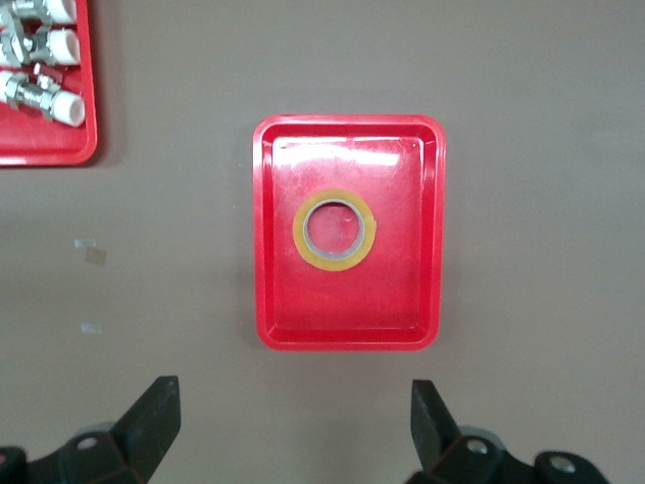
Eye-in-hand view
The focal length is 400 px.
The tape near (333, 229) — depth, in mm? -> Depth: 580mm.
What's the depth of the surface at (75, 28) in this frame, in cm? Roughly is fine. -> About 53cm from the camera.
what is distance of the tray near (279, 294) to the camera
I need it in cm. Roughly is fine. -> 59cm from the camera.
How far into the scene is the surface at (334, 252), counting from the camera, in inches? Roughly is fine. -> About 23in from the camera.
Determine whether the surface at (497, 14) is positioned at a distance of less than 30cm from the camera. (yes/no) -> no
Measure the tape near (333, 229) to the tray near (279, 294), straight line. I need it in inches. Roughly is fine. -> It comes to 5in.
